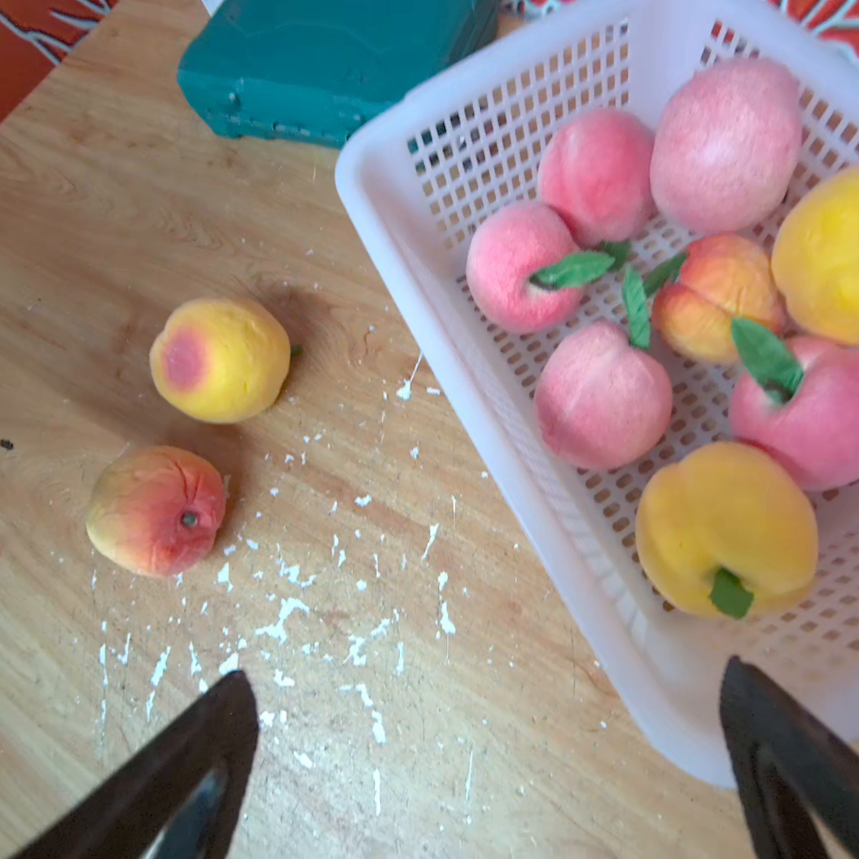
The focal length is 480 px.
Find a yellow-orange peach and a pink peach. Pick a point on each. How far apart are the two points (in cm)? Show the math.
Yellow-orange peach: pixel (154, 517), depth ~ 26.9 cm
Pink peach: pixel (602, 395), depth ~ 24.5 cm
Offset across the image ~ 25.3 cm
Depth offset = 26.9 - 24.5 = 2.4 cm
Straight-line distance = sqrt(offset across the image**2 + depth offset**2) = sqrt(25.3**2 + 2.4**2) = 25.4 cm
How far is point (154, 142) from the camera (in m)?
0.47
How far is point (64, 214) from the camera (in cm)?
45.2
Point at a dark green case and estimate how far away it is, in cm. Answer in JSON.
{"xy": [292, 69], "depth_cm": 39.3}
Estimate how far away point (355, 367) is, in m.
0.36
